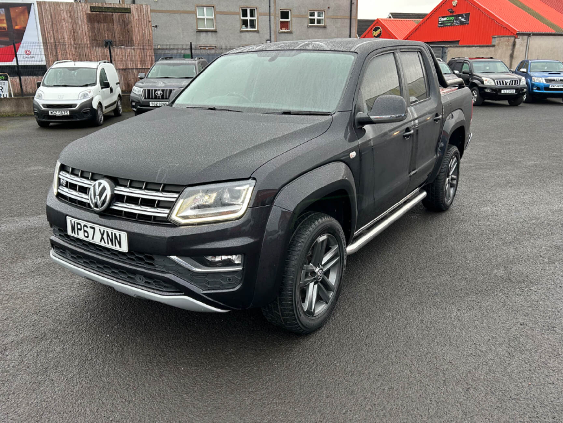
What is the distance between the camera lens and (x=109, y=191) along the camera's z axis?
8.76 feet

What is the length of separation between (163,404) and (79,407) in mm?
439

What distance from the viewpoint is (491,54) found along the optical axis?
33296 millimetres

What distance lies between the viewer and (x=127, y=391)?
259cm

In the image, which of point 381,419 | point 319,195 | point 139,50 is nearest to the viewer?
point 381,419

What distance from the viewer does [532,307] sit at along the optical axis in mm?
3510

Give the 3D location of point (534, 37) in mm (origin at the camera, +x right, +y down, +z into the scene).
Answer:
(17704, -12136, 33262)

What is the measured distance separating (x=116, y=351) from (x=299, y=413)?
124cm

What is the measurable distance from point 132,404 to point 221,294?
74 centimetres

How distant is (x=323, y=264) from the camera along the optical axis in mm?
3160

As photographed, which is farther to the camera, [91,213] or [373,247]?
[373,247]

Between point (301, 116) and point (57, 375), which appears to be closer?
point (57, 375)

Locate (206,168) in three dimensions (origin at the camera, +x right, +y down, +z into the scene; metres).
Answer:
(-0.41, -0.23, 2.56)

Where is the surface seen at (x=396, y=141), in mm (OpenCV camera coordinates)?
(935, -565, 3850)

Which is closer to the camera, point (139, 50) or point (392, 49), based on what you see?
point (392, 49)

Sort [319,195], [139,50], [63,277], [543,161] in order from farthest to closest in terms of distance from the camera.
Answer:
1. [139,50]
2. [543,161]
3. [63,277]
4. [319,195]

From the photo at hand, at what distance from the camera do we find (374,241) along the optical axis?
4.83 m

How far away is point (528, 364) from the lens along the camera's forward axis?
2842 millimetres

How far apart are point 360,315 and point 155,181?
1.76 metres

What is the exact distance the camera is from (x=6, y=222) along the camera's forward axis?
17.4 feet

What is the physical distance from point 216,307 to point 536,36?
37857 mm

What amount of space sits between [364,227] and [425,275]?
2.53 feet

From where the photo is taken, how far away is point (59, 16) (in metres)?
26.7
